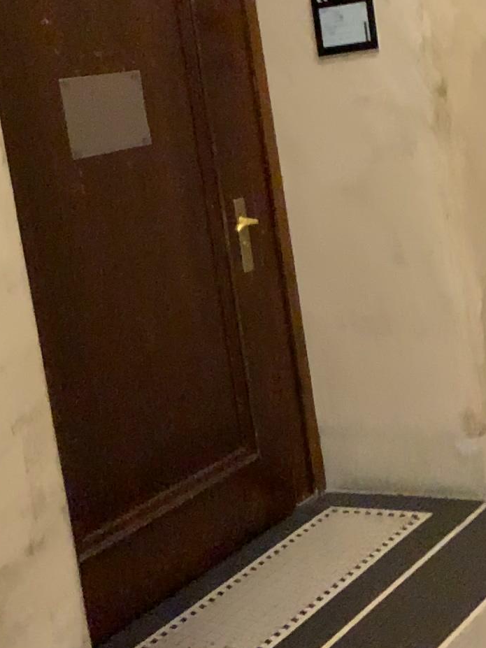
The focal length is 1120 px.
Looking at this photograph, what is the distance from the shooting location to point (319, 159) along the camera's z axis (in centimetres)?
363

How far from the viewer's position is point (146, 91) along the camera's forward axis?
3.22m

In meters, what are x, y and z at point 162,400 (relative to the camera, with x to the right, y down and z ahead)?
(-0.24, 0.22, 3.33)

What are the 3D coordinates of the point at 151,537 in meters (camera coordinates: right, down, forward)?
(-0.26, 0.61, 3.28)

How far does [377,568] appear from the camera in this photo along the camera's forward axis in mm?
3293

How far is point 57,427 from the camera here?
2985 mm

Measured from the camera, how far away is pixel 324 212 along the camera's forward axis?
367cm

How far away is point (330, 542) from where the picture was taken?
3.52 meters

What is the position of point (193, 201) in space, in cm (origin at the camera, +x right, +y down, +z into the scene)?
(-15, -38, 342)

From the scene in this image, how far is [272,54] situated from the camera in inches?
141

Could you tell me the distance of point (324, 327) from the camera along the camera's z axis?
3788 mm

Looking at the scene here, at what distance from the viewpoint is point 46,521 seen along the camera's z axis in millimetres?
2244
